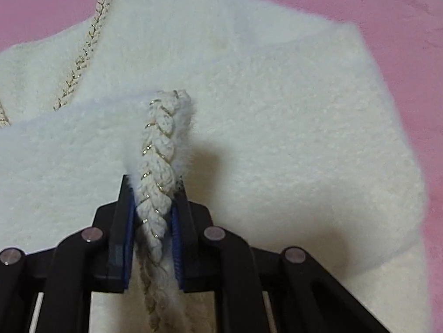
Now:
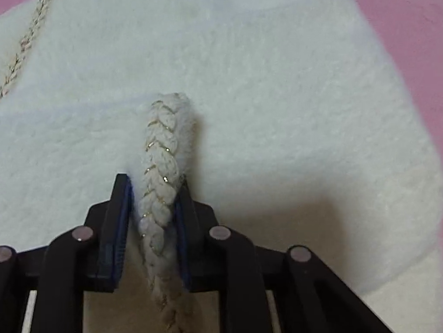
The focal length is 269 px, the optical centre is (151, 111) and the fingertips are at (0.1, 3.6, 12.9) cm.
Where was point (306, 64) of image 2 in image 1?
[312, 90]
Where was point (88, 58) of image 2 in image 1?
[138, 80]
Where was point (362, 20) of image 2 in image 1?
[364, 52]
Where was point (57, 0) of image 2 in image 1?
[107, 27]
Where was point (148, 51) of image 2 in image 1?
[187, 75]
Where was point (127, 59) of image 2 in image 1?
[170, 81]
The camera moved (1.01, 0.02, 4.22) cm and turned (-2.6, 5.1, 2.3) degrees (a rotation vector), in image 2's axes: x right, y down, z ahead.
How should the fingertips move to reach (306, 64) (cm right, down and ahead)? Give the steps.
Same point in image 1: (312, 90)
Lens distortion: too large to triangulate
Estimated depth ≈ 13.9 cm
Right of the camera ≈ 9.2 cm
Down from the camera ≈ -2.8 cm
From the fingertips = (right, down, depth) − fingertips = (9.2, -2.8, 13.9) − (0.1, 3.6, 12.9) = (9.1, -6.4, 1.0) cm
Is that point where the fingertips would close? no
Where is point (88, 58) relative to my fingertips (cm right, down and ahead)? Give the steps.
Same point in image 1: (138, 80)
Lens distortion: too large to triangulate
Estimated depth ≈ 16.8 cm
Right of the camera ≈ -4.1 cm
Down from the camera ≈ -3.4 cm
From the fingertips = (right, down, depth) − fingertips = (-4.1, -3.4, 16.8) − (0.1, 3.6, 12.9) = (-4.2, -7.0, 3.9) cm
Is that point where the fingertips would close? no
